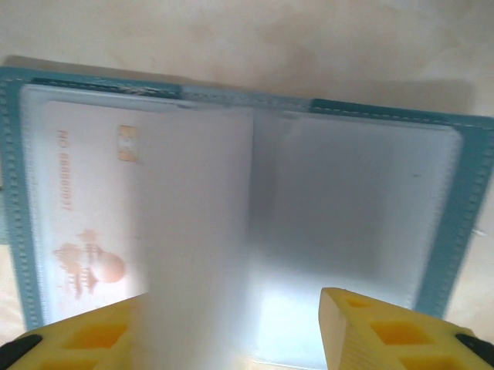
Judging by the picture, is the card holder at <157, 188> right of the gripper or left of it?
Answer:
left
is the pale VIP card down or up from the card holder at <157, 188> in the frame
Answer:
down
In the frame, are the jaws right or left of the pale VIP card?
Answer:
right
